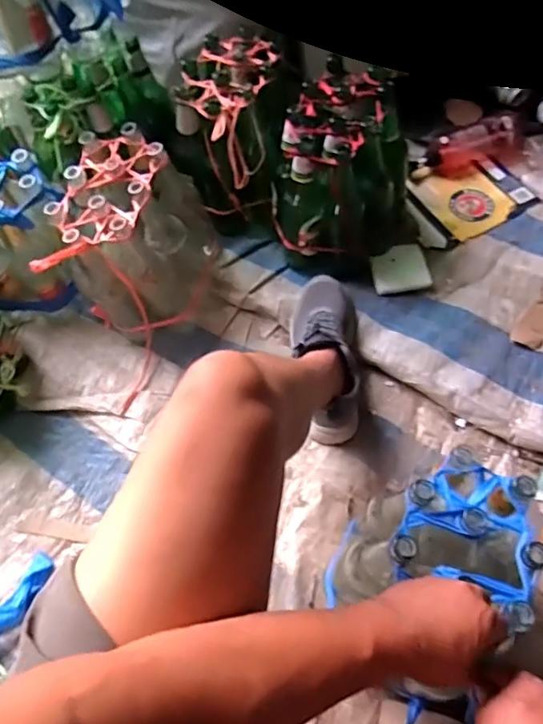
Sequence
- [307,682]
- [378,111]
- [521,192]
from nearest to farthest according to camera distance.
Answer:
1. [307,682]
2. [378,111]
3. [521,192]

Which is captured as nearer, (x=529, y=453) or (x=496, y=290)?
(x=529, y=453)

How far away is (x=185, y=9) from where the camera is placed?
1.042 meters

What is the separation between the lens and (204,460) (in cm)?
40.4

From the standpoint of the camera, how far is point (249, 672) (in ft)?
1.145

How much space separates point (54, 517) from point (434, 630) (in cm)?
62.0

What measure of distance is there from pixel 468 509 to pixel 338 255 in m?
0.531

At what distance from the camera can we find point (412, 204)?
108.4 cm

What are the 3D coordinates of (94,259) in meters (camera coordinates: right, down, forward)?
(-0.268, -0.156, 0.859)

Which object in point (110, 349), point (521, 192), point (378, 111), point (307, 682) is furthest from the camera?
point (521, 192)

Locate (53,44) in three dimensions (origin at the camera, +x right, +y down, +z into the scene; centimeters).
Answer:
(-34.3, -50.0, 89.2)

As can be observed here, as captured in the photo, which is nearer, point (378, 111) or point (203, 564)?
point (203, 564)

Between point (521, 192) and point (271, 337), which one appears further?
point (521, 192)

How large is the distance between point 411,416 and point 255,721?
64.4 cm

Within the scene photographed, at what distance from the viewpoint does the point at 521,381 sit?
92.7 centimetres

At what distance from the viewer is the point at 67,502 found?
0.874 metres

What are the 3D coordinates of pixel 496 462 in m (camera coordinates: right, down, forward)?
(0.353, 0.158, 0.888)

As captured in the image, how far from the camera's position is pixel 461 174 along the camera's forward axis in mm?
1134

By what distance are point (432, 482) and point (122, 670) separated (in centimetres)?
40.7

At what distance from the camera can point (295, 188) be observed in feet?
2.963

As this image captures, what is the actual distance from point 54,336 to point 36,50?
0.465 metres

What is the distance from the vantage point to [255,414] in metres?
0.425

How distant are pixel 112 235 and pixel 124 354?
0.250 metres
